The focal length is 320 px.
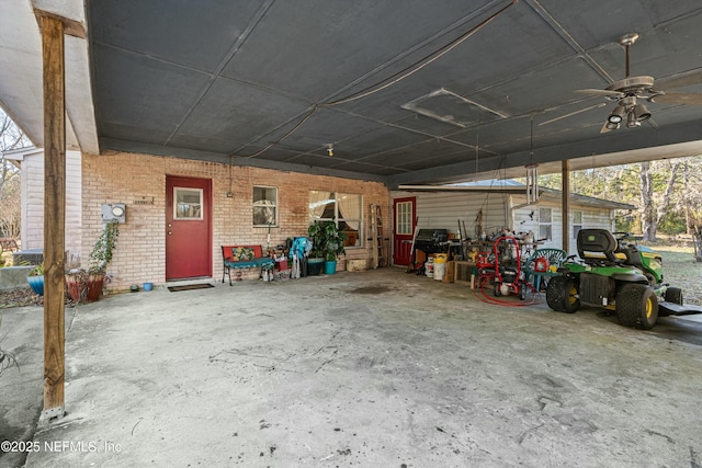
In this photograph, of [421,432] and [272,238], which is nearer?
[421,432]

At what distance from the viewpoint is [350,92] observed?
379 cm

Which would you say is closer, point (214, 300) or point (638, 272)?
point (638, 272)

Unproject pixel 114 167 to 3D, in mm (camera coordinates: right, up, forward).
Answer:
(-4358, 1234, 5852)

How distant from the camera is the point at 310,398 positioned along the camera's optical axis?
231 cm

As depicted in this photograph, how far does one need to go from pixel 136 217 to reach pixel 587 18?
277 inches

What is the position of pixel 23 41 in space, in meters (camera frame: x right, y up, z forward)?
(-2.49, 1.47, 2.41)

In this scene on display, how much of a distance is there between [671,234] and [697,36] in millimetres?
18311

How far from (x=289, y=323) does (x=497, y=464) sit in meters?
2.81

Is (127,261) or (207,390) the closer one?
(207,390)

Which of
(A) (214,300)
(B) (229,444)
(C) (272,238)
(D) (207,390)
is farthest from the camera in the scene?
(C) (272,238)

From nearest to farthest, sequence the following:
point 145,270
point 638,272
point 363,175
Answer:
point 638,272
point 145,270
point 363,175

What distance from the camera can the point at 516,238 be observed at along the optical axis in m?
5.84

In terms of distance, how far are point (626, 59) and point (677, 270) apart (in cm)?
832

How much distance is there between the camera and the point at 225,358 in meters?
2.97

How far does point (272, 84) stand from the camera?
359cm

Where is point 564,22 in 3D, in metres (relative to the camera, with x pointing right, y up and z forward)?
(1.66, 1.65, 2.48)

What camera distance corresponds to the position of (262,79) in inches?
136

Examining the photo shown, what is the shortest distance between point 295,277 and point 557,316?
525cm

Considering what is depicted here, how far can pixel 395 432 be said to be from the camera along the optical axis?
1931mm

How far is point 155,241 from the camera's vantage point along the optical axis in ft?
20.5

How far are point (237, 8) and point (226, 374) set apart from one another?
287 cm

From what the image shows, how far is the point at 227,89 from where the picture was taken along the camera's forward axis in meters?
3.72
